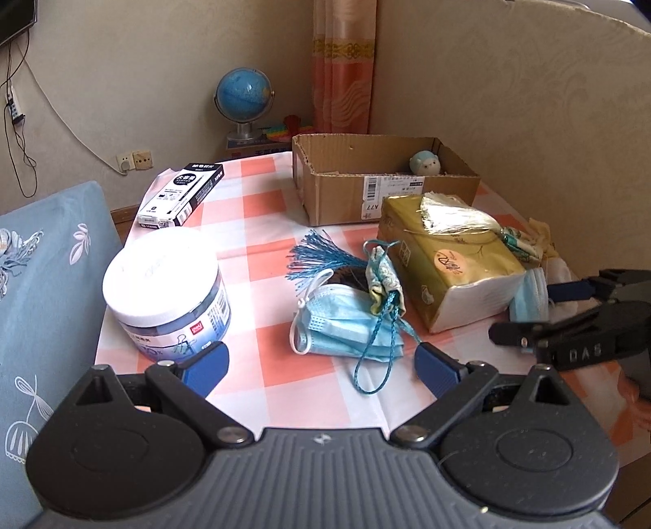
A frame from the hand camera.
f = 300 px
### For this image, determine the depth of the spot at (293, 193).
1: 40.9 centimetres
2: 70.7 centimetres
1

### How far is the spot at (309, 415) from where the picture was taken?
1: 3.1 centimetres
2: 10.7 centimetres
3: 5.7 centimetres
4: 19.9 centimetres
4

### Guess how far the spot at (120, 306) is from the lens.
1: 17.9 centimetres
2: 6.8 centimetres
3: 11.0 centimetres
1

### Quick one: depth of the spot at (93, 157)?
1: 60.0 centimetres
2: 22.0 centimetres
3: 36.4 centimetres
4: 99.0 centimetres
4

